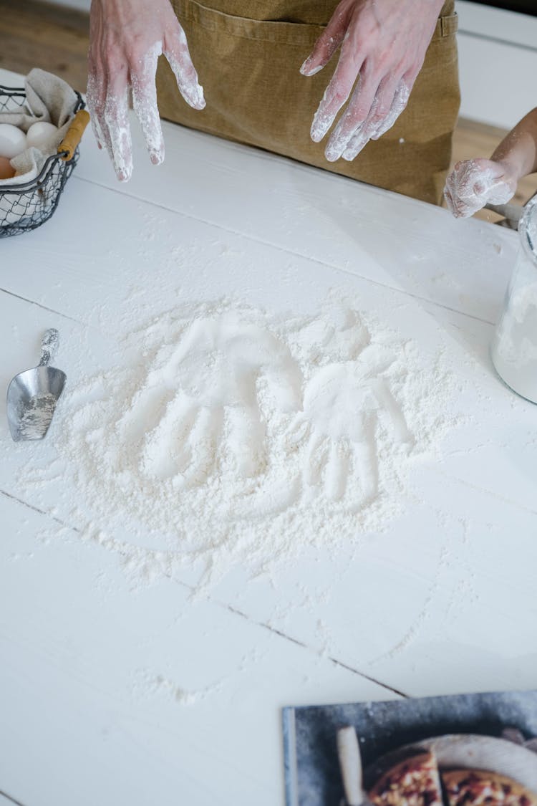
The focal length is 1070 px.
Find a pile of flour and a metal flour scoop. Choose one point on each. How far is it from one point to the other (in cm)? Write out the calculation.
Pile of flour: pixel (249, 436), depth ≈ 105.4 cm
Metal flour scoop: pixel (36, 394), depth ≈ 109.2 cm
Gap in the image plane ≈ 22.2 cm
Depth gap = 109.2 - 105.4 = 3.8 cm
Total distance = √(gap in the image plane² + depth gap²) = √(22.2² + 3.8²) = 22.5 cm
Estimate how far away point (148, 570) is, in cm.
96.9
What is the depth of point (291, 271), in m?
1.204
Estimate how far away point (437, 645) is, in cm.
93.7
